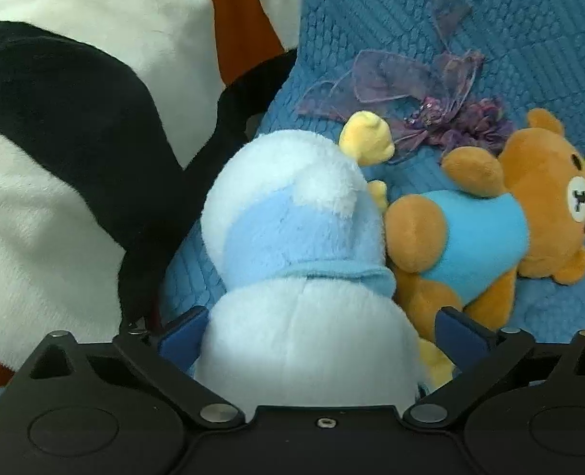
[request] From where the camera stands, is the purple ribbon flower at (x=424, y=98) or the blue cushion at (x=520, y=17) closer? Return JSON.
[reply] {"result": "blue cushion"}
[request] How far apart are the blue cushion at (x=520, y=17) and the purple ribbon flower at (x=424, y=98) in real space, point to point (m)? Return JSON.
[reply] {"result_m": 0.128}
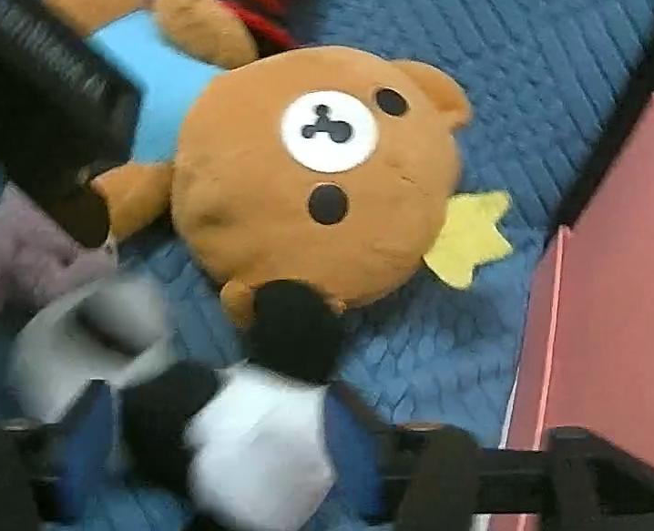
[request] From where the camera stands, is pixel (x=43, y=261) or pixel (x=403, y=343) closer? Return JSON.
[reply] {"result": "pixel (x=43, y=261)"}
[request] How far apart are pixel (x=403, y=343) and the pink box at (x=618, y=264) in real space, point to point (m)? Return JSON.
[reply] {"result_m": 0.098}
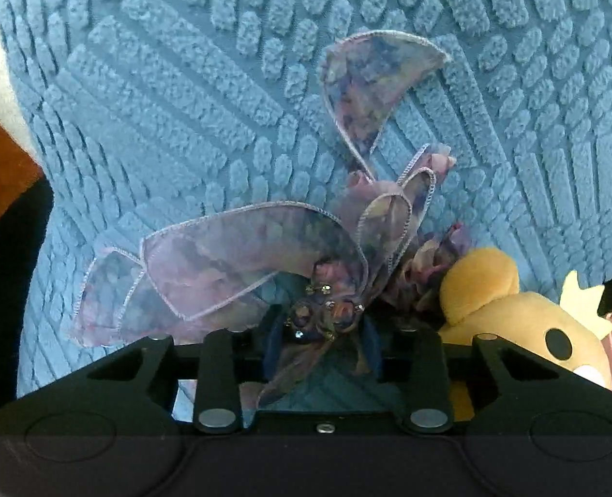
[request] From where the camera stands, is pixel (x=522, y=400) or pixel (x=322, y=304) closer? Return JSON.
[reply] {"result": "pixel (x=522, y=400)"}
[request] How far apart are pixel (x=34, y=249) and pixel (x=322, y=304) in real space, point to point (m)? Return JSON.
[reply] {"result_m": 0.176}
